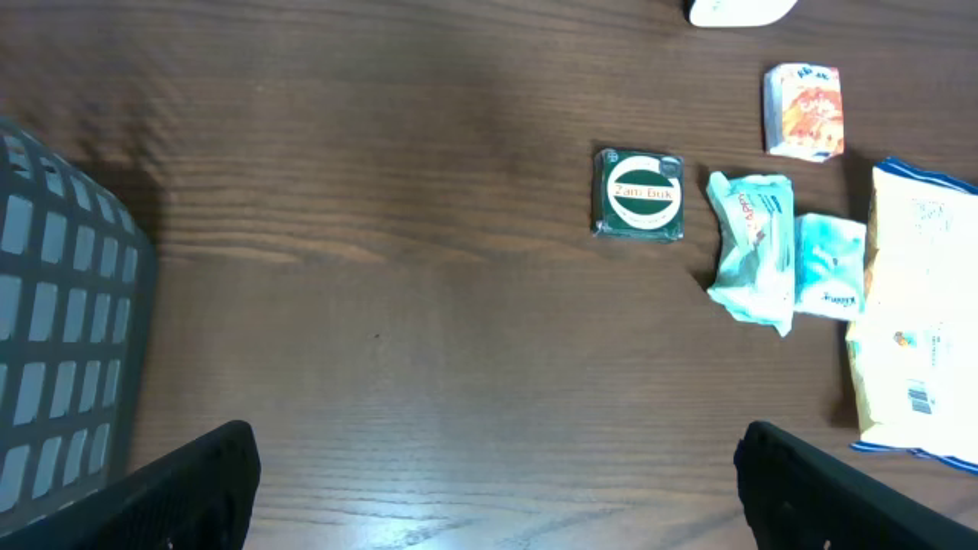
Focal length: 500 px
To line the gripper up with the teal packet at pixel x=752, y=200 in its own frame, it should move 0.194 m right and 0.039 m down.
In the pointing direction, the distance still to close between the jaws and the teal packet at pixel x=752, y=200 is 0.286 m.
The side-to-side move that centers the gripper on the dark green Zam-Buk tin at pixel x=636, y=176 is 0.106 m right.
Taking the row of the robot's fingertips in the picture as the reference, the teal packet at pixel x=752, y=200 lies above it.
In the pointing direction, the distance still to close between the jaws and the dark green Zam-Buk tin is 0.289 m.
